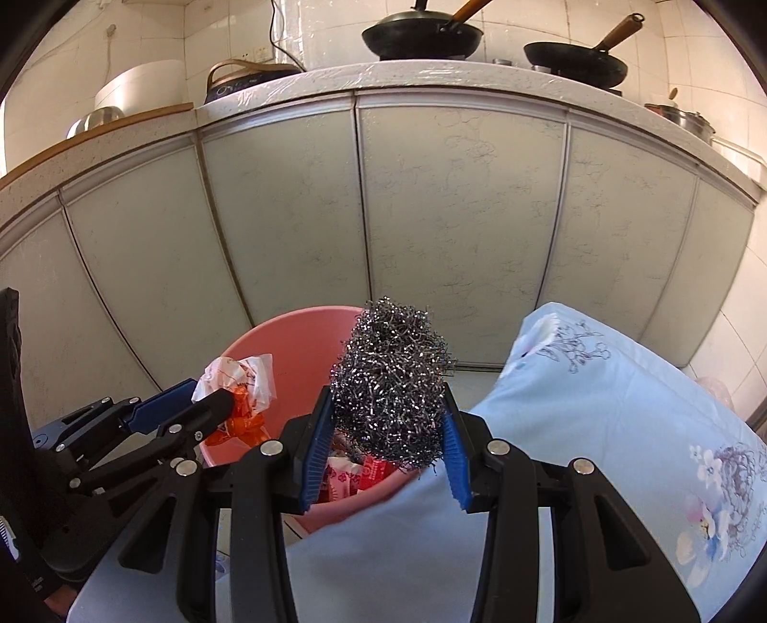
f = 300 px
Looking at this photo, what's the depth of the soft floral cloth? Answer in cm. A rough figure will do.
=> 19 cm
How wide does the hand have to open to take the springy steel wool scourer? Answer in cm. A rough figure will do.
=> 5 cm
